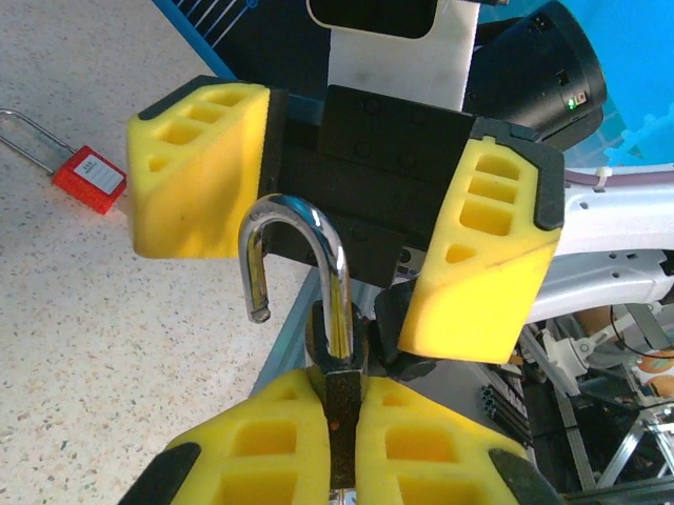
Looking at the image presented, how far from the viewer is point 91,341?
0.933ft

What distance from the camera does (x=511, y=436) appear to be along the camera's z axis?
777mm

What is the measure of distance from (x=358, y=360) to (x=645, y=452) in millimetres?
4231

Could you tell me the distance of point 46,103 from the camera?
1.151ft

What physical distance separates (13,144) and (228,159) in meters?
0.296

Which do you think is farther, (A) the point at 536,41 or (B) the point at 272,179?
(A) the point at 536,41

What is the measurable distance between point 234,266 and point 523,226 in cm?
37.3

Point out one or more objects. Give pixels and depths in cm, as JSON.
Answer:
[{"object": "open chrome shackle", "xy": [305, 226], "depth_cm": 6.9}, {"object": "red padlock", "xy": [91, 176], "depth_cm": 32.5}, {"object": "black padlock", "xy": [344, 421], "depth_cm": 7.7}]

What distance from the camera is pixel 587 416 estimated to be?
3.516m

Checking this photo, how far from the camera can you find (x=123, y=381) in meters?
0.288

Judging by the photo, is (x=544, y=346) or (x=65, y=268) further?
(x=544, y=346)

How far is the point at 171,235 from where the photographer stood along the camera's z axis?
3.83 inches

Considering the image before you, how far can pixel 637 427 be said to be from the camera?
321.5cm

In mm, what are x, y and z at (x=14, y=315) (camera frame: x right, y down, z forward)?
(-205, 40, 257)

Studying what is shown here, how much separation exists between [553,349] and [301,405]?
1.393 m

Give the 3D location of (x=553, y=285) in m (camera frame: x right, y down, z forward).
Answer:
(0.194, 0.030, 0.366)

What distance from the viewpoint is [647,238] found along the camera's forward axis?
0.296m

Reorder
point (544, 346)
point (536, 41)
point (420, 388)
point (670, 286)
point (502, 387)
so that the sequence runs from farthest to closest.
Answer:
point (544, 346) > point (502, 387) > point (420, 388) > point (670, 286) > point (536, 41)
